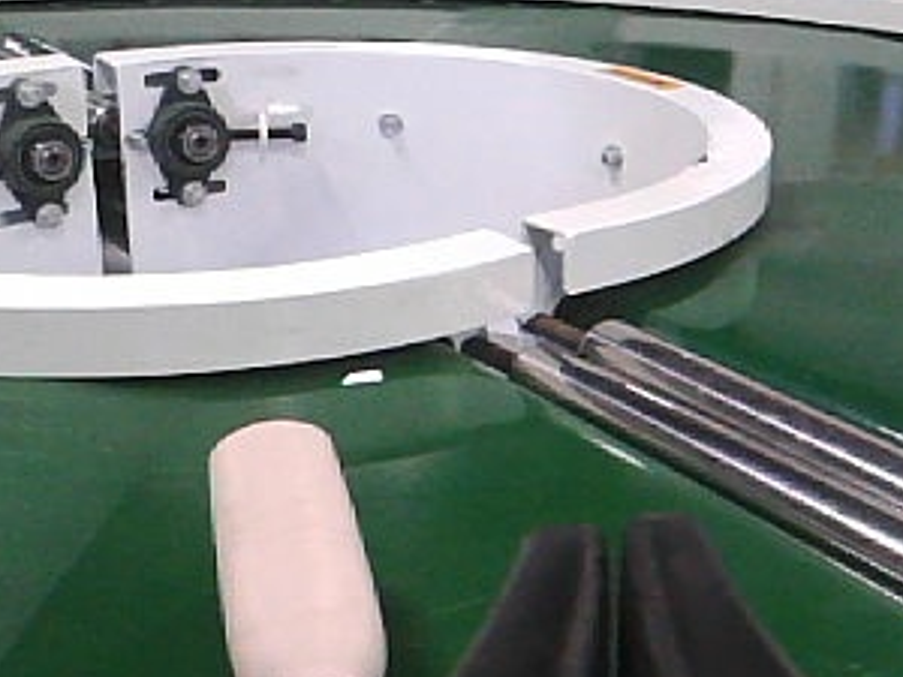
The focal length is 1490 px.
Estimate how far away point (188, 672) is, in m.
0.439
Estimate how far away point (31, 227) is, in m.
1.068
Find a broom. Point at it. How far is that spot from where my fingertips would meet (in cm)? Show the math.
Where the fingertips would meet: pixel (607, 625), depth ≈ 12.0 cm
Broom: pixel (305, 594), depth ≈ 37.2 cm
Forward = object depth - fingertip depth = 37.2 - 12.0 = 25.2 cm
Right of the fingertips ≈ -7.5 cm
Down from the fingertips ≈ 5.5 cm
Total distance = √(forward² + right² + down²) = √(25.2² + (-7.5)² + 5.5²) = 26.9 cm
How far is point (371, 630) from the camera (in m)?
0.360
